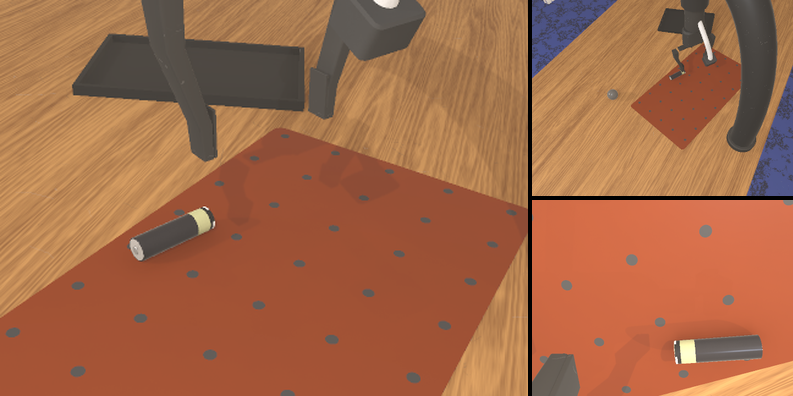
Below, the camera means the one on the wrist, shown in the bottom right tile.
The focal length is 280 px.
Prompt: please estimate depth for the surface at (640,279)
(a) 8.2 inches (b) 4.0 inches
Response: a

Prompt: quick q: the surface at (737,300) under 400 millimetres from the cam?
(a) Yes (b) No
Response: a

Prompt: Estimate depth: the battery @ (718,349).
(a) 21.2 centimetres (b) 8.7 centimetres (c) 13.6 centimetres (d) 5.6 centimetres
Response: a

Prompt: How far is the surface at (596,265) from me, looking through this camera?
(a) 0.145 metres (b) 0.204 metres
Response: b

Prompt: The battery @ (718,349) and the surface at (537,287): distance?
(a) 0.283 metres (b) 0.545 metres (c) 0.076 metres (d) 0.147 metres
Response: d

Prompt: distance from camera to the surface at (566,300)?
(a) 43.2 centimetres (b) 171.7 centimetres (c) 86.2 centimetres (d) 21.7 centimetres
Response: d

